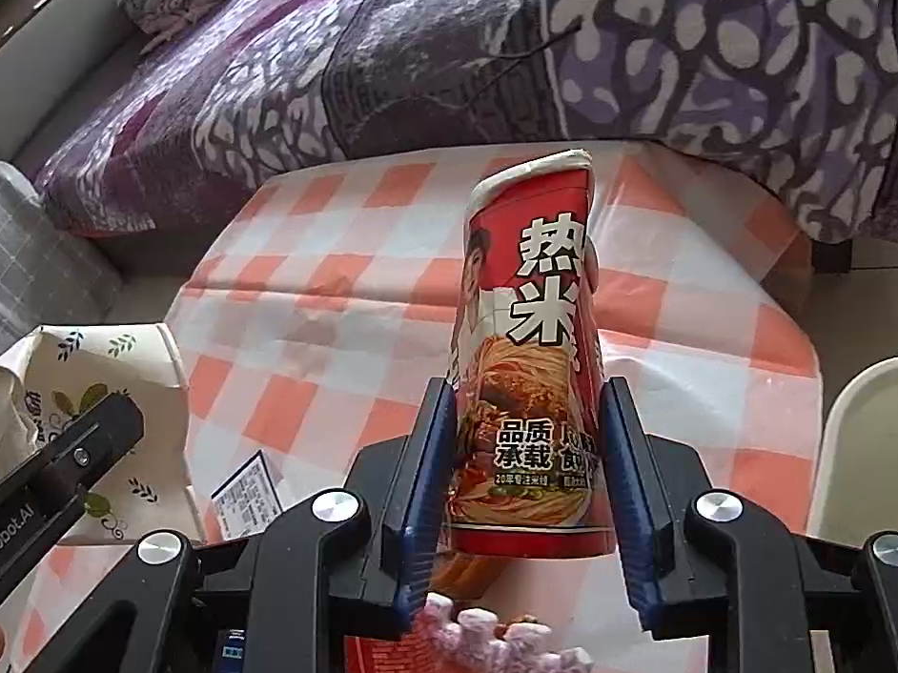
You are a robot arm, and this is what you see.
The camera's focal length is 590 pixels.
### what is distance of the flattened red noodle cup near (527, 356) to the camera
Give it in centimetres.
Its depth is about 11.1 cm.

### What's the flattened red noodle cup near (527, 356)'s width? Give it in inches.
About 1.2 in, judging by the image.

